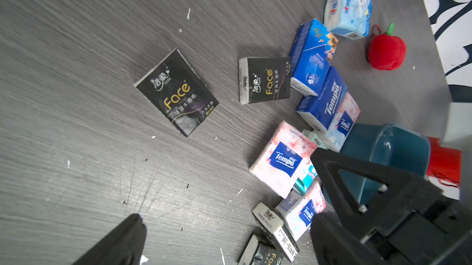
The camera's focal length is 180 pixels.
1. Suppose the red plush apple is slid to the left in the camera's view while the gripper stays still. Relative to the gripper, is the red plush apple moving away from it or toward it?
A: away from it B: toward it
B
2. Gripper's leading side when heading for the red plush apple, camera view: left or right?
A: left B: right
B
